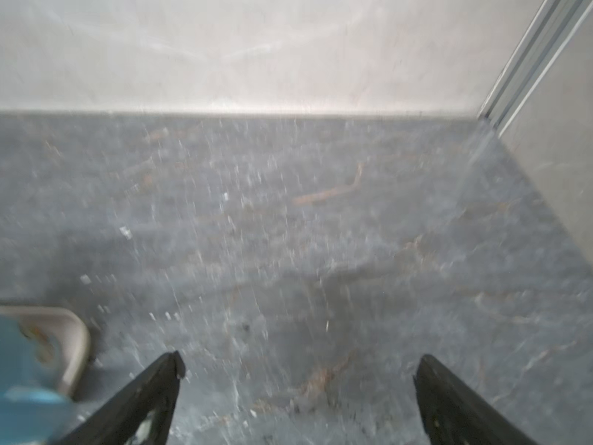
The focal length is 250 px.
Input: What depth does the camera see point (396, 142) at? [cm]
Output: 34.9
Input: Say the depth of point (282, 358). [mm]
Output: 196
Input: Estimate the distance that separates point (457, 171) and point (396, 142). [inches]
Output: 3.4
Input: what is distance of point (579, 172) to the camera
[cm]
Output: 30.0
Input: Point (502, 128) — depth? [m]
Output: 0.399
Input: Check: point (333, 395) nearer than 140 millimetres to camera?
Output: Nope
